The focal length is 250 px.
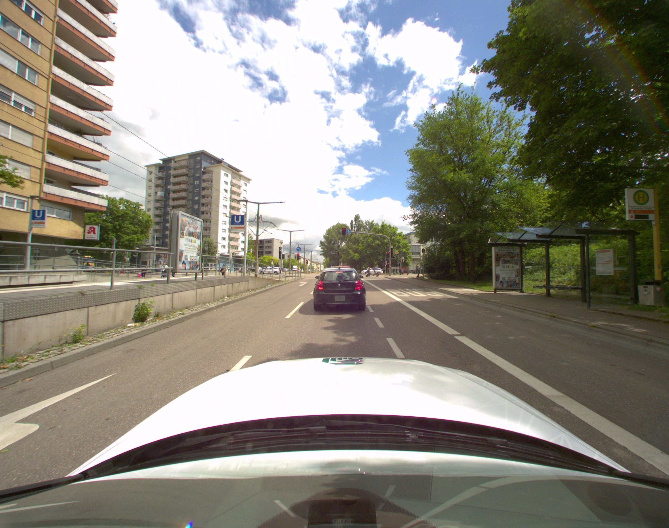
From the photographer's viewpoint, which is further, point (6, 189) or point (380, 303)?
point (6, 189)

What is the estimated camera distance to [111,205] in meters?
32.9

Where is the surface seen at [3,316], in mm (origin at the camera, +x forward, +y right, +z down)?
(3623, -4857, 777)

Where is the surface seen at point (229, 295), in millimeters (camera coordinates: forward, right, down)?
(10940, -4808, 1411)

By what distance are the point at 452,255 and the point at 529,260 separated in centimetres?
621

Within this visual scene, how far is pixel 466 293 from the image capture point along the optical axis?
1144cm

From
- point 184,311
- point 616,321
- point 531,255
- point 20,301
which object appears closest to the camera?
point 20,301

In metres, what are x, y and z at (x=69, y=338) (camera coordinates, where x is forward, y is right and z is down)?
(4.49, -4.84, 1.35)

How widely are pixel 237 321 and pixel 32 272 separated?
3.75 metres

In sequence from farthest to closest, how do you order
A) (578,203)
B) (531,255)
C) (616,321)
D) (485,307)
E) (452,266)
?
1. (452,266)
2. (531,255)
3. (578,203)
4. (485,307)
5. (616,321)

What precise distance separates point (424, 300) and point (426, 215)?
11196 mm

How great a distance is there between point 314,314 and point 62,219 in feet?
103

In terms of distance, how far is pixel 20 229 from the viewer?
21.0m

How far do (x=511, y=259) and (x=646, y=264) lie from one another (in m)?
6.11

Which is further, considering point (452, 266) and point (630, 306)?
point (452, 266)

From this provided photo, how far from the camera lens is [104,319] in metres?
5.18

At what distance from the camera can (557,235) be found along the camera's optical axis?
907 cm

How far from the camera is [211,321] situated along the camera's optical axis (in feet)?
22.0

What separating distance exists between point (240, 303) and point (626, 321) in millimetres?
11397

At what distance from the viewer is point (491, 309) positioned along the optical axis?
8.15 meters

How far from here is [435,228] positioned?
17.1 metres

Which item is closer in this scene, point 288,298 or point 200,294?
point 200,294

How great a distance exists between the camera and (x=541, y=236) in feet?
29.8
